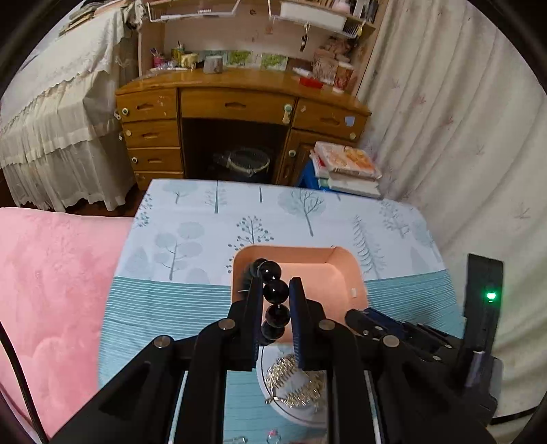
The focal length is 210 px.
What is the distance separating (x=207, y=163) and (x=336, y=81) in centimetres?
87.2

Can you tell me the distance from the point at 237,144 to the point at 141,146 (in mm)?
574

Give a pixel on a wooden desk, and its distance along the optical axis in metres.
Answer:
(239, 113), 0.783 metres

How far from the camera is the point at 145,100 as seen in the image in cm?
66.2

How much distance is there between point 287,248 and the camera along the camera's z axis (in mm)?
288

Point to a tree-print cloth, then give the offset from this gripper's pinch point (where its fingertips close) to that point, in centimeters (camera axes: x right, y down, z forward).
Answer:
(273, 212), offset (0.3, -7.0, 24.9)

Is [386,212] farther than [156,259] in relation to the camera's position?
Yes

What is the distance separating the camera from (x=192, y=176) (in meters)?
1.10

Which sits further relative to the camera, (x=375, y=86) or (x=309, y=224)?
(x=375, y=86)

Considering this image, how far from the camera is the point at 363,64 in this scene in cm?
76.4

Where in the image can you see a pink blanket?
(51, 290)

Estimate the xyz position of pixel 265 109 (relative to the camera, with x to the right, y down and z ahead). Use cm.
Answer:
(-2.9, -51.5, 77.6)

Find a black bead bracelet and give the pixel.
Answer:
[273,301]

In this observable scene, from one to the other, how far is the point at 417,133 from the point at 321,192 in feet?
1.68

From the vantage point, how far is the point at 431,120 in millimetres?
474

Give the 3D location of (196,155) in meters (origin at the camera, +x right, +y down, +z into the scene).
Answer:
(-0.423, -0.427, 1.072)

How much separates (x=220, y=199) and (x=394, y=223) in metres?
0.38

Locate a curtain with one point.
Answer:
[461, 137]

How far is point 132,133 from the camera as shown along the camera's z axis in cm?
78.3

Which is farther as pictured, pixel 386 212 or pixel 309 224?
pixel 386 212

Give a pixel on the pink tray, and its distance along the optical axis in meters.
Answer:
(338, 273), 0.322 meters

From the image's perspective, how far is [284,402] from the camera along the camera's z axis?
0.20 meters

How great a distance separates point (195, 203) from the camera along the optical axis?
36.2 cm
